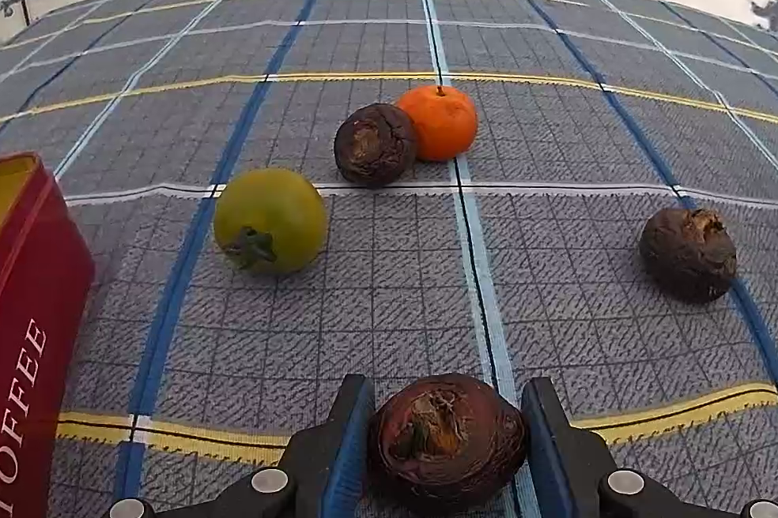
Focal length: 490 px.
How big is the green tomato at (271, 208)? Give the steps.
Real span ≈ 3.3 cm
Opposite edges: (271, 167), (271, 275)
Span in the image = 275 − 167 = 108 px
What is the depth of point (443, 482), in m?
0.095
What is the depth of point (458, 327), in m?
0.147
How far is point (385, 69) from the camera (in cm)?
27.3
